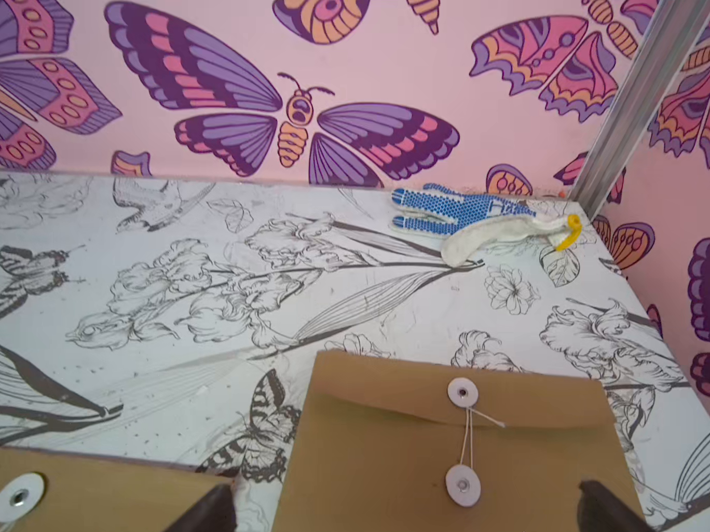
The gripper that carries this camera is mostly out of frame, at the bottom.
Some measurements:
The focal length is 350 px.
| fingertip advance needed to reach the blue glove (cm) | 35.2 |
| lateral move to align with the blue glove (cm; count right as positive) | 5.3 |
